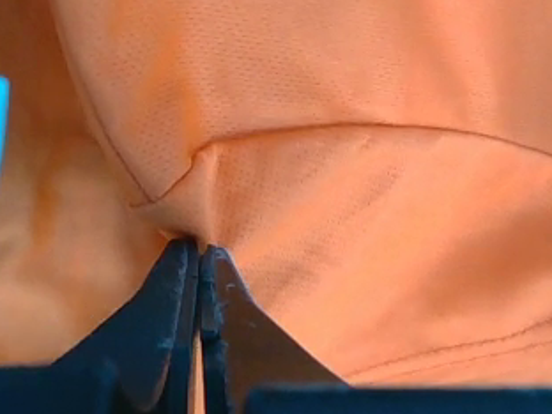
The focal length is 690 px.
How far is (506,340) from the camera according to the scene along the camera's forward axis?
232 millimetres

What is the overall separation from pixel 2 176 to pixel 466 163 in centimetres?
12.1

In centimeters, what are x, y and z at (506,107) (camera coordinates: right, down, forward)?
(6.5, -2.8, 20.0)

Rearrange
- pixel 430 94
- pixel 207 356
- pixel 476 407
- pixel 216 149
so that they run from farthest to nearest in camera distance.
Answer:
pixel 430 94
pixel 216 149
pixel 207 356
pixel 476 407

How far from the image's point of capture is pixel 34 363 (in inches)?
6.68

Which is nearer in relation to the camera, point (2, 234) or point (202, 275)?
point (202, 275)

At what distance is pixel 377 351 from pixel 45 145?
4.75 inches

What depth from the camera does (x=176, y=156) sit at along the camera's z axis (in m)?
0.138

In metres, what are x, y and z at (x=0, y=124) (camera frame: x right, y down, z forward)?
(-0.055, -0.016, 0.132)

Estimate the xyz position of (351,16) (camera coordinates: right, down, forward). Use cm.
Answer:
(1.6, -4.2, 15.1)

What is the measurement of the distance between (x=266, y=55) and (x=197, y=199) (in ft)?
0.107

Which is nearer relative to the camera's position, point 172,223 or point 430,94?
point 172,223

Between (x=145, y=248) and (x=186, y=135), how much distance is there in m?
0.033

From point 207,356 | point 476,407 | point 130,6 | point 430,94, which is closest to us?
point 476,407

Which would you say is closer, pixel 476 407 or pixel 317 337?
pixel 476 407

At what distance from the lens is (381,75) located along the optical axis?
0.163 meters

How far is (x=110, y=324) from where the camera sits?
9.5 centimetres

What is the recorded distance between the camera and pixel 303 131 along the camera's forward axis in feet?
0.507

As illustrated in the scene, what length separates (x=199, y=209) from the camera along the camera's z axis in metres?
0.144

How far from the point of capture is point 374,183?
172 mm

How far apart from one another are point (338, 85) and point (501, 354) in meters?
0.124

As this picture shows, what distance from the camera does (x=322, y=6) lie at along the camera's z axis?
5.73 inches

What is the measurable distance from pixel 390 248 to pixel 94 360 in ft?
0.395
